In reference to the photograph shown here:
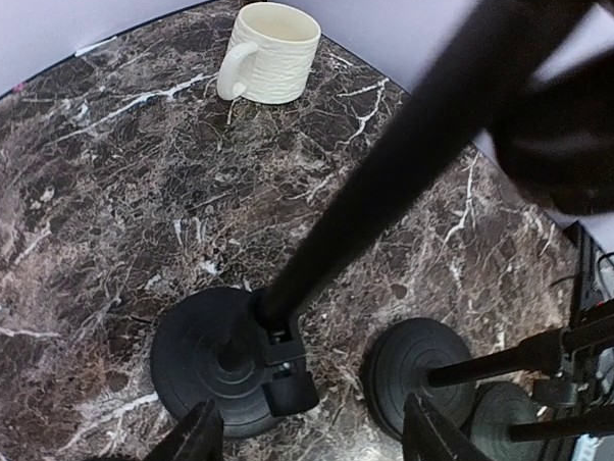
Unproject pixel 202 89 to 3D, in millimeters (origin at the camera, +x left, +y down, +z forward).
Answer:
(117, -159, 360)

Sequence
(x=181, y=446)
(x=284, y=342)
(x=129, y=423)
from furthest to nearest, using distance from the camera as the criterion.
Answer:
(x=129, y=423) > (x=284, y=342) > (x=181, y=446)

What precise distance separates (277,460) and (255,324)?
0.168m

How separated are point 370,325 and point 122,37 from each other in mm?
457

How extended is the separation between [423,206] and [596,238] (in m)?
0.413

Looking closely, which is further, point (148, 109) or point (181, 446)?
point (148, 109)

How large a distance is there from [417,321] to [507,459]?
0.550ft

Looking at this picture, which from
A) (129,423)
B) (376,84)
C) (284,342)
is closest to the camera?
(284,342)

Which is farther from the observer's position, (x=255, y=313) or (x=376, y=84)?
(x=376, y=84)

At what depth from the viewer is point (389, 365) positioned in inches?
10.01

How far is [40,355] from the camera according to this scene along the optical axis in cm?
19.3

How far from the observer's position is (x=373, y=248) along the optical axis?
325mm

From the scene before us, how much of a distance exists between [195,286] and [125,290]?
2.16 inches

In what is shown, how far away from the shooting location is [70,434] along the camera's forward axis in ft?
0.575

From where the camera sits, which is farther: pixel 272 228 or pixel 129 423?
pixel 272 228

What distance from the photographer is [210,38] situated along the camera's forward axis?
1.350 ft

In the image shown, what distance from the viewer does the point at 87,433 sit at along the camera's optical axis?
0.180 metres

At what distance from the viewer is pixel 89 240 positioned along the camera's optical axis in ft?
0.807

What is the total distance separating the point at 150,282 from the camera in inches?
9.76

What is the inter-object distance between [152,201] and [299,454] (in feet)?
0.770

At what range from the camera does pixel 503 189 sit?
44.5 centimetres

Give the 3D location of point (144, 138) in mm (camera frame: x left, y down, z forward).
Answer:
(158, -90, 307)

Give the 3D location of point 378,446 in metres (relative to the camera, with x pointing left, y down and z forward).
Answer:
(-0.057, 0.170, 0.237)
